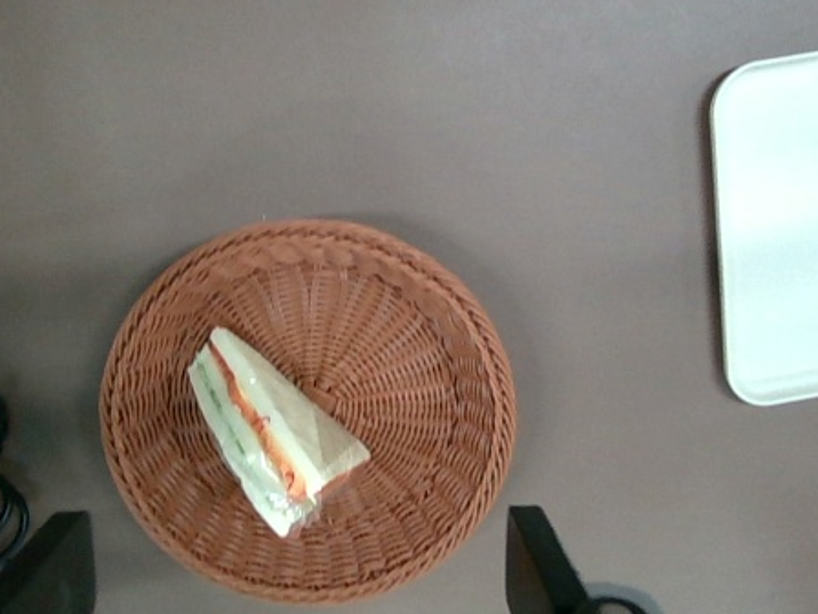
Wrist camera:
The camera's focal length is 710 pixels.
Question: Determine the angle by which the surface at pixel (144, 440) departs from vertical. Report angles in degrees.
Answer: 30°

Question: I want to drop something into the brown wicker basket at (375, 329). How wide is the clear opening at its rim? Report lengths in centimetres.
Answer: 27.4 cm

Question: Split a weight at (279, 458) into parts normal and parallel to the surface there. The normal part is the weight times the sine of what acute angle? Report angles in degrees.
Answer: 48°

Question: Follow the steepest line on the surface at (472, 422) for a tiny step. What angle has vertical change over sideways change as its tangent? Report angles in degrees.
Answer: 59°

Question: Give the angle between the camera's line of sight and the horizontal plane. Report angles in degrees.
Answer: 74°

